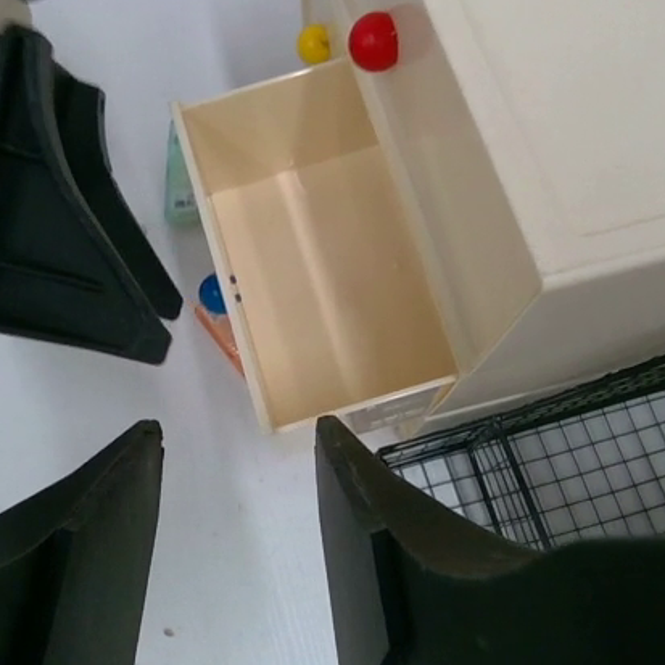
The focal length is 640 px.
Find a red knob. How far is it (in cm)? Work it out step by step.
Position in the image: (374, 33)
Edge pixels: (369, 14), (376, 71)
Size in the image = sqrt((376 - 369)**2 + (71 - 14)**2) = 57 px
Physical size ~ 1.8 cm
Depth = focal length * physical size / size in the image = 640 * 1.8 / 57 = 20.2 cm
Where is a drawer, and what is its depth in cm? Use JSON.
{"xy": [338, 329], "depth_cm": 30.3}
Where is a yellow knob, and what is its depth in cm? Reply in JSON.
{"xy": [313, 41], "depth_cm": 30.9}
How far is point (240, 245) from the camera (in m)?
0.322
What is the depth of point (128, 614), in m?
0.106
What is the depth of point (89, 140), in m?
0.299
